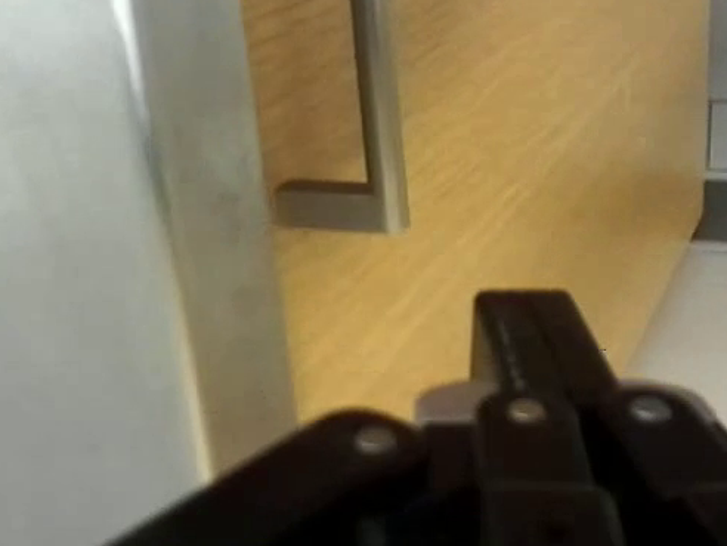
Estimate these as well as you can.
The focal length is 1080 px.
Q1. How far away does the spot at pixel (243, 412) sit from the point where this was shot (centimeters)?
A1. 20.5

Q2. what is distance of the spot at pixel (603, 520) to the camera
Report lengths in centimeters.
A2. 10.0

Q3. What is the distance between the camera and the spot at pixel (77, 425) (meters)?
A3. 0.210

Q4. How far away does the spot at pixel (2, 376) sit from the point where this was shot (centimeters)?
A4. 21.5

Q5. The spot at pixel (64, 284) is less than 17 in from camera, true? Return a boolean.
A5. True

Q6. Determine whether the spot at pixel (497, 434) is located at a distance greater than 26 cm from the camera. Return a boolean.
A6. False

